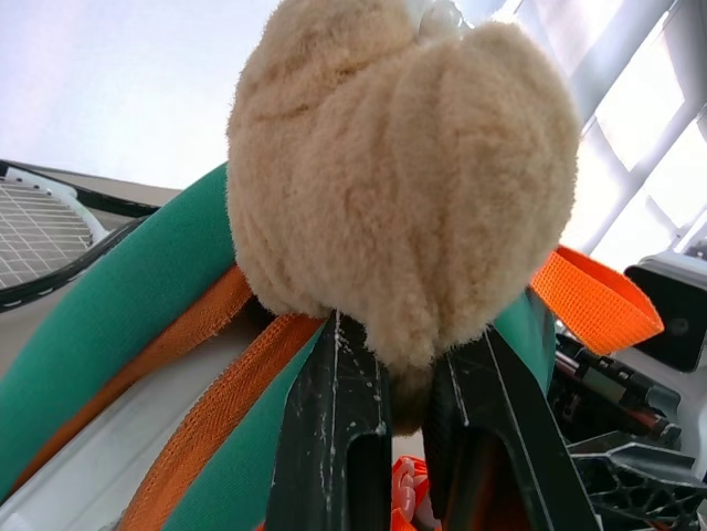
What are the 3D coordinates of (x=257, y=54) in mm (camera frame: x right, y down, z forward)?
(-17, -38, 77)

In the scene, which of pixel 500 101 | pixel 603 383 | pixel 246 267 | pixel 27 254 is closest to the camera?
pixel 500 101

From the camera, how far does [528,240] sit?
0.06 metres

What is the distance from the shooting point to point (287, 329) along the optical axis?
9.8 cm

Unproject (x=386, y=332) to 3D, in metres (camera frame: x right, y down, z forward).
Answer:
(0.005, 0.010, 0.064)

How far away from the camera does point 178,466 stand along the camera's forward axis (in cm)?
10.0

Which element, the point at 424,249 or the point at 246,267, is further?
the point at 246,267

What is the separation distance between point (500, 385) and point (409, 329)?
0.050 ft

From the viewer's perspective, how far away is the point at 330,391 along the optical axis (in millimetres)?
61

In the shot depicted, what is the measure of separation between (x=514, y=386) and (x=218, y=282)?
0.08m

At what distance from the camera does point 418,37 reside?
7.0cm

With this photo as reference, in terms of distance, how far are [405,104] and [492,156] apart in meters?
0.01

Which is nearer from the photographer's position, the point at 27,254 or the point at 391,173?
the point at 391,173

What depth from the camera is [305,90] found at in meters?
0.07

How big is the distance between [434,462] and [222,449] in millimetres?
49

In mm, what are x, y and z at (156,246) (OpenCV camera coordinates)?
(-49, -5, 109)

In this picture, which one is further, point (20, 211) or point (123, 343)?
point (20, 211)

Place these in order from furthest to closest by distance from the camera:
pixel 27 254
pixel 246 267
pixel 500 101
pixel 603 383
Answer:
pixel 27 254 > pixel 603 383 > pixel 246 267 > pixel 500 101

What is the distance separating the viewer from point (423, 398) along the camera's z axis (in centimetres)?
6.8

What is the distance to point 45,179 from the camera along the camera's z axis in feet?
1.67

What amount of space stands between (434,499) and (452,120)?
0.06 metres

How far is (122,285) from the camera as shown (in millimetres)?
108
